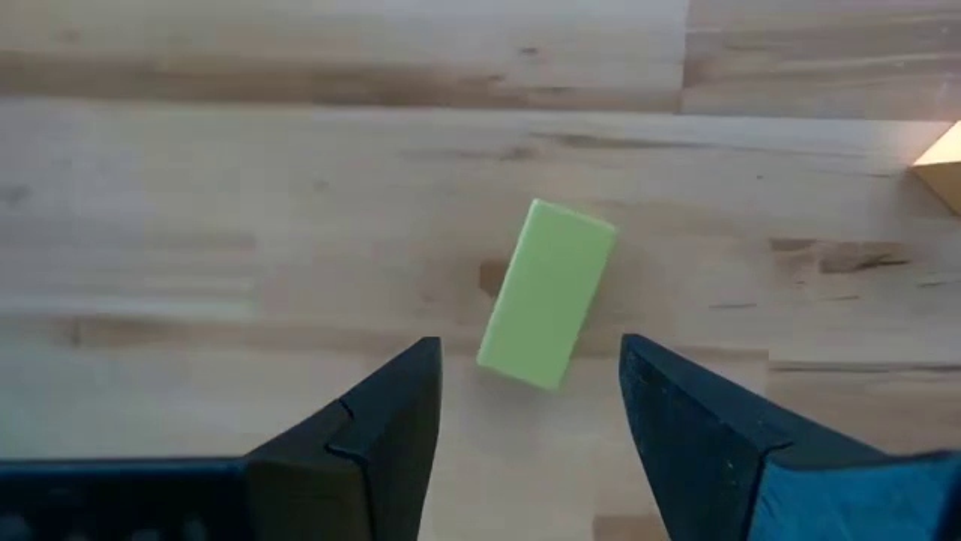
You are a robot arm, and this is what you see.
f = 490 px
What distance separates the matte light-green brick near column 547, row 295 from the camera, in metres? approx. 0.17 m
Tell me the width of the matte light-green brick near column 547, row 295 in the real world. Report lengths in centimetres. approx. 3 cm
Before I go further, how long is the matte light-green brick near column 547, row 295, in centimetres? approx. 6 cm
